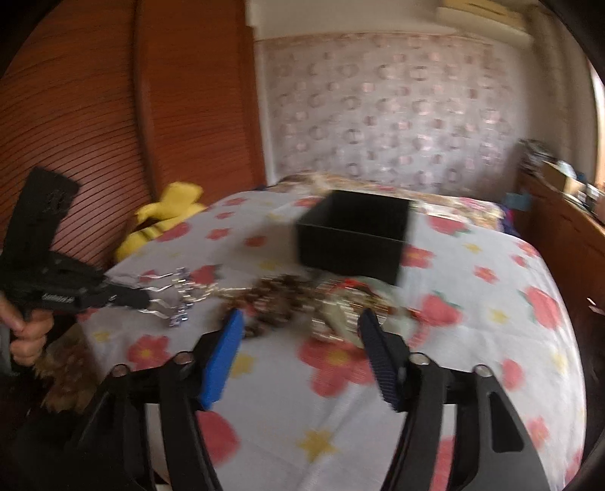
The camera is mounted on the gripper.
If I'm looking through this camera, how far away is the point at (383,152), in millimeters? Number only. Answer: 1825
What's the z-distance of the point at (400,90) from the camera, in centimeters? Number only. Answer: 144.9
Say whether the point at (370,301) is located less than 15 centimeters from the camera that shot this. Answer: no
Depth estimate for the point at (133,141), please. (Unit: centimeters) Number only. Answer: 63.1
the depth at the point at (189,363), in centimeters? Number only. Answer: 6.5
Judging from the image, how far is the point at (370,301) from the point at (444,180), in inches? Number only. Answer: 80.4
